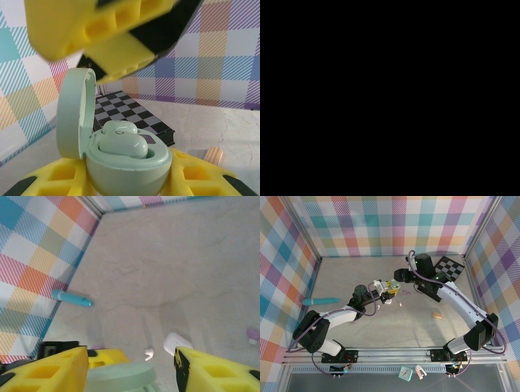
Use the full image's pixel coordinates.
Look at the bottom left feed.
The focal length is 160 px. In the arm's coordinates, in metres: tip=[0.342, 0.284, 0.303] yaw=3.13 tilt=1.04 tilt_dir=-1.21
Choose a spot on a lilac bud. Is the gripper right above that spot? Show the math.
Lilac bud: pixel (253, 334)
Where the gripper would land: (144, 357)
Offset right in the image ≈ 0.089 m
Offset up in the image ≈ 0.053 m
Image right, in the arm's axes = (cos(yaw), sin(yaw)) = (cos(3.13), sin(3.13)) = (-1.000, 0.012)
Image up, in the arm's axes = (-sin(yaw), cos(yaw)) = (-0.012, -1.000)
Move = offset right * image right + offset up * image up = 0.089 * (-1.000, 0.012) + 0.053 * (-0.012, -1.000) = (-0.090, -0.052) m
New position = tip + move = (0.342, 0.284) + (-0.090, -0.052) = (0.252, 0.232) m
Length of the move = sqrt((-0.090)^2 + (-0.052)^2) = 0.104 m
Lined up (within 0.02 m)? 0.104 >= 0.02, so no
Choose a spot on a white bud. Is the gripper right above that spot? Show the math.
White bud: pixel (149, 353)
Where the gripper would land: (144, 357)
Offset right in the image ≈ -0.116 m, ignoring height (the point only appears right of the landing spot because of the viewpoint)
Offset up in the image ≈ 0.038 m
Image right, in the arm's axes = (cos(yaw), sin(yaw)) = (cos(3.13), sin(3.13)) = (-1.000, 0.012)
Image up, in the arm's axes = (-sin(yaw), cos(yaw)) = (-0.012, -1.000)
Move = offset right * image right + offset up * image up = -0.116 * (-1.000, 0.012) + 0.038 * (-0.012, -1.000) = (0.116, -0.039) m
New position = tip + move = (0.342, 0.284) + (0.116, -0.039) = (0.458, 0.245) m
Length of the move = sqrt(0.116^2 + (-0.039)^2) = 0.122 m
Lined up (within 0.02 m)? 0.122 >= 0.02, so no
